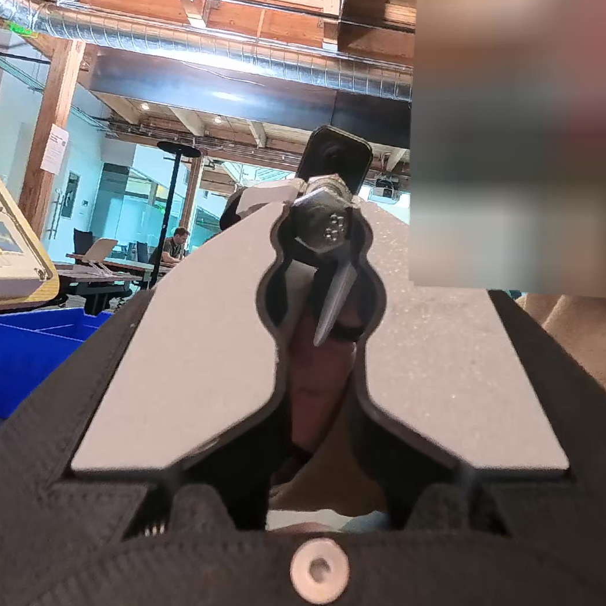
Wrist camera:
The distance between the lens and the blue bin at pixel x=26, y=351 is 20.9 inches.
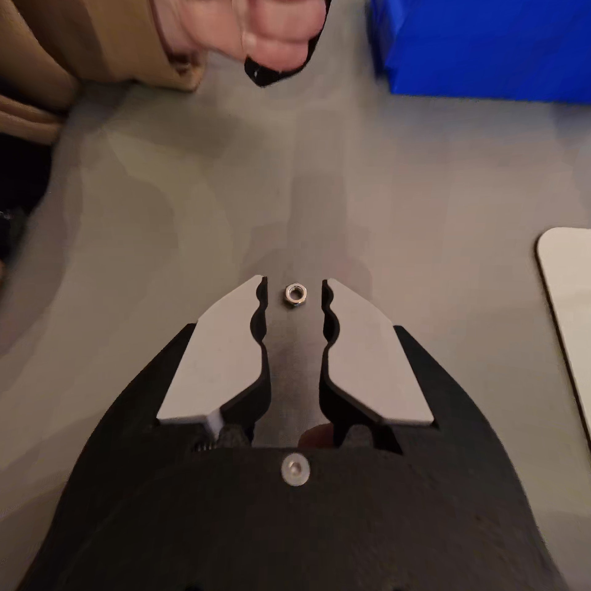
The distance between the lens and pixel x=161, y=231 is 8.1 inches.
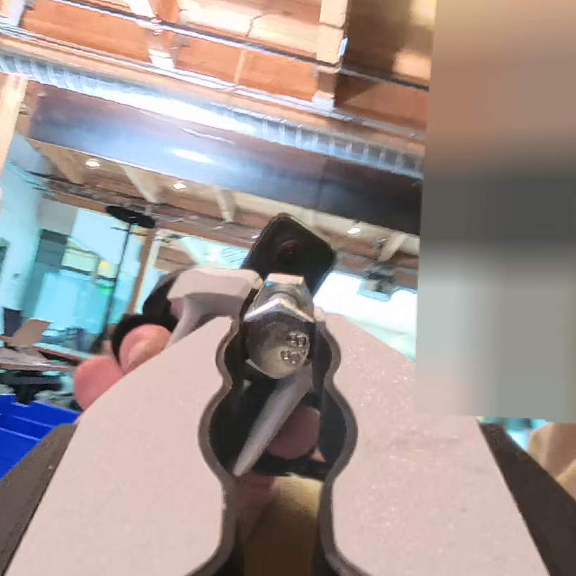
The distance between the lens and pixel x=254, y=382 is 8.8 inches.
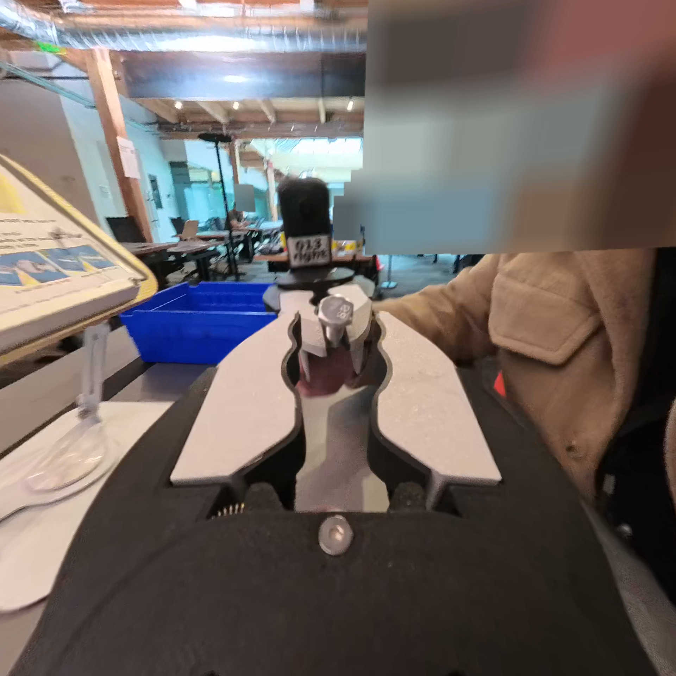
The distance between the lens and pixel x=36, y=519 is 9.6 inches.
